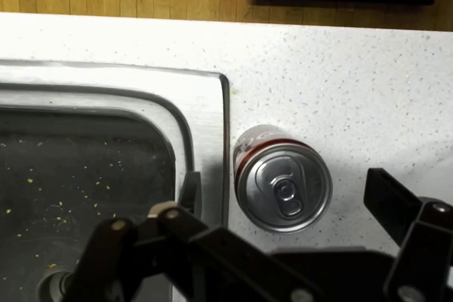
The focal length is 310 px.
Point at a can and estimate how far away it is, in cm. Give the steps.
Location: (283, 183)
Edge pixels: (253, 222), (302, 141)
Size in the image = sqrt((302 - 253)**2 + (222 - 141)**2) = 95 px
Physical size ~ 5.7 cm
Distance from the camera = focal length * physical size / size in the image = 310 * 5.7 / 95 = 18.6 cm
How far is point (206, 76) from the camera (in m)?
0.259
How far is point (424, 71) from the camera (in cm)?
26.8
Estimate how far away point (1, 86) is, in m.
0.256
